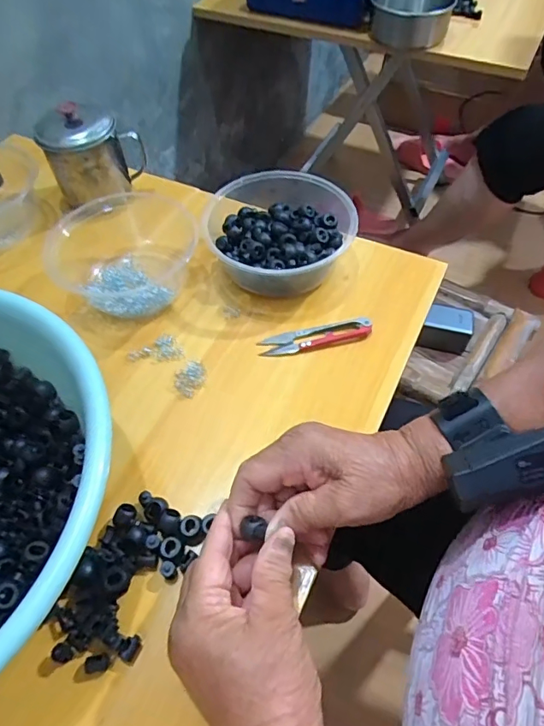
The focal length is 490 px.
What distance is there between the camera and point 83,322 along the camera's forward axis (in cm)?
46.4

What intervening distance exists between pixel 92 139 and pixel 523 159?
2.343ft

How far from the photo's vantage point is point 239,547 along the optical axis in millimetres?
330

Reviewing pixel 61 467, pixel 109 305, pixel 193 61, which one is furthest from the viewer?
pixel 193 61

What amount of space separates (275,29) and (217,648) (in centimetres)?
93.7

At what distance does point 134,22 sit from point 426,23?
44.8 centimetres

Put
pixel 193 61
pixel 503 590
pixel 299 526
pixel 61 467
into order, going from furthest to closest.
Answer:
pixel 193 61 → pixel 61 467 → pixel 299 526 → pixel 503 590

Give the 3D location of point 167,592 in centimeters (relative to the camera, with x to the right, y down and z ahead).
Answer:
(-7.1, 15.5, 33.3)

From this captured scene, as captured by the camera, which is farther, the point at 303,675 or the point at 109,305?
the point at 109,305

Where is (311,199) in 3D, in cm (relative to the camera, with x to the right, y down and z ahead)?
(11.3, -46.7, 140.3)

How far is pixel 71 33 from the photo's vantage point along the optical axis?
68.7 centimetres

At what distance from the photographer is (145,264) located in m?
0.51

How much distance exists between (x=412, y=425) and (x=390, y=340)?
0.441ft

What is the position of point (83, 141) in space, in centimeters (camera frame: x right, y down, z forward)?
(-19.3, -22.7, 50.5)

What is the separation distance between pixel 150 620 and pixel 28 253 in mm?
386

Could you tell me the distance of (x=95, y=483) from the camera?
296mm

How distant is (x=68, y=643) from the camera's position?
311 mm

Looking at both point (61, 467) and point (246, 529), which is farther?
point (61, 467)

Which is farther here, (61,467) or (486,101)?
(486,101)

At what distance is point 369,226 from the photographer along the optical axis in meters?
1.30

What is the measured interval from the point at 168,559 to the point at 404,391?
1.588 ft

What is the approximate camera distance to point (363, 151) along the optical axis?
4.790 ft

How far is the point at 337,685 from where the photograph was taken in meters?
0.71
